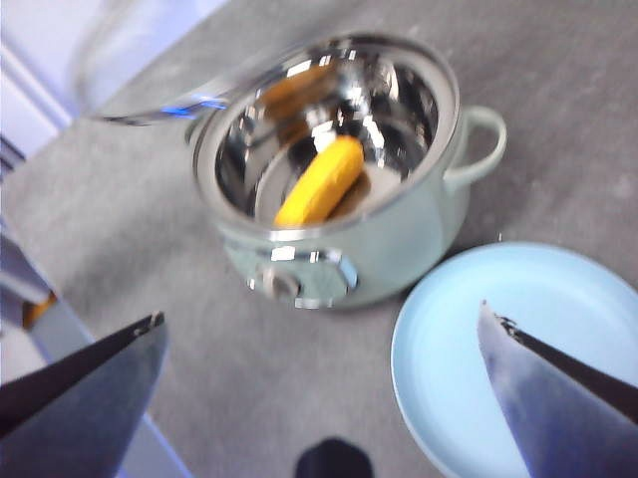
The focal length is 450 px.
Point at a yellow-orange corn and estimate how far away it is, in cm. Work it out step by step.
Position in the image: (322, 183)
Edge pixels: (304, 172), (340, 201)
Apparent size = sqrt((340 - 304)**2 + (201 - 172)**2) = 46 px
Actual size ~ 4.4 cm
Depth = focal length * actual size / apparent size = 450 * 4.4 / 46 = 43.0 cm
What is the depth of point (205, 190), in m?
0.394
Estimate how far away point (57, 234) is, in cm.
60.5
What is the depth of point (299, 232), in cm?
32.9
